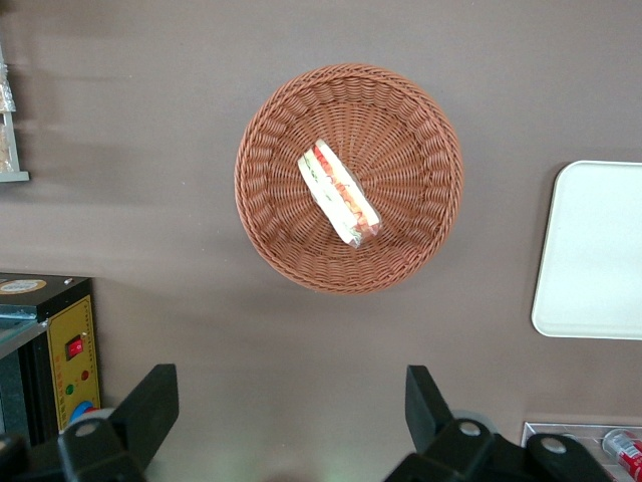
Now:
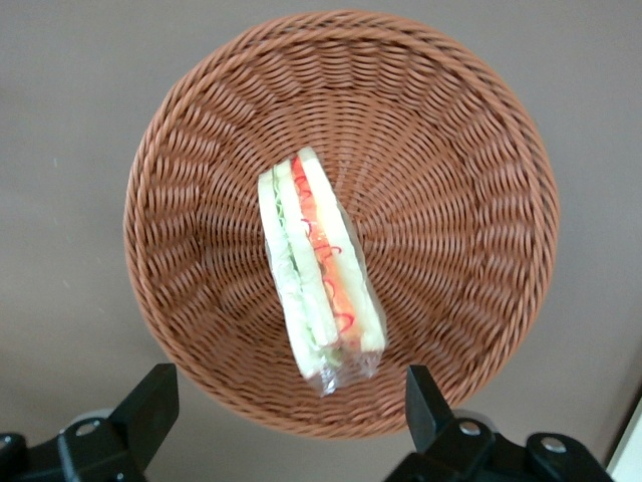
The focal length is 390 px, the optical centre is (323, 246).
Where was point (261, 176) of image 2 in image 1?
[298, 161]
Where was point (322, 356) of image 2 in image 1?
[352, 232]
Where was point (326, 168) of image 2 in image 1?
[332, 147]
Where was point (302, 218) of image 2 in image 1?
[326, 175]
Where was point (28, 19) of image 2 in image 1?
[156, 110]
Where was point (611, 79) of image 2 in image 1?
[477, 57]
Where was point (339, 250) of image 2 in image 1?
[348, 185]
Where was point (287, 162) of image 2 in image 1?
[310, 150]
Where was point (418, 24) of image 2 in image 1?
[360, 64]
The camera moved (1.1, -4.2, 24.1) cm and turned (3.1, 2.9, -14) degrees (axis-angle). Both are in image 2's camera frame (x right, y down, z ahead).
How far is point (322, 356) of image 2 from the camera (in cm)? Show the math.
Same point in image 1: (352, 232)
Lens distortion: small
Without the rotation = (352, 232) rotated by (-3.1, -2.9, 14) degrees = (332, 258)
Shift in y = 258 - 356 = -98 px
Pixels from centre = 258 - 246 = 12 px
Depth = (focal length · move down - pixels from centre · move ahead) / shift = (390 · (-4.2) - 12 · 24.1) / (-98) = (-1638 - 289.2) / (-98) = -1927.2 / (-98) = 19.7 cm
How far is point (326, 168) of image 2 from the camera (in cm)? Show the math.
Same point in image 1: (332, 147)
Lens distortion: small
Without the rotation = (332, 147) rotated by (-3.1, -2.9, 14) degrees = (333, 172)
Shift in x = 333 - 326 = 7 px, too small to triangulate
Depth ≈ 29.4 cm
